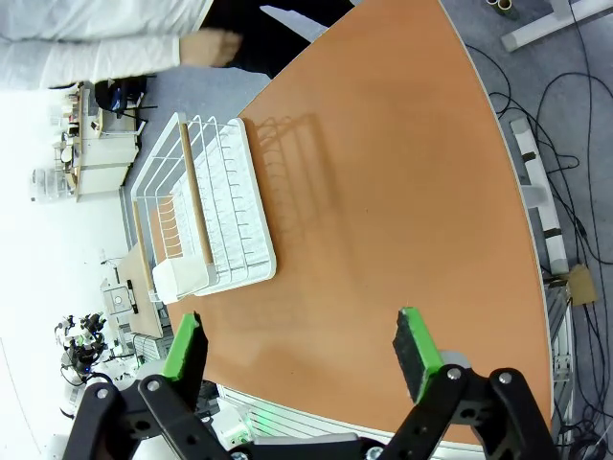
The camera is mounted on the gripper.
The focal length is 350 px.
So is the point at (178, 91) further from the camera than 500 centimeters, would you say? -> no
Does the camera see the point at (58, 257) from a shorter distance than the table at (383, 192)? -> no
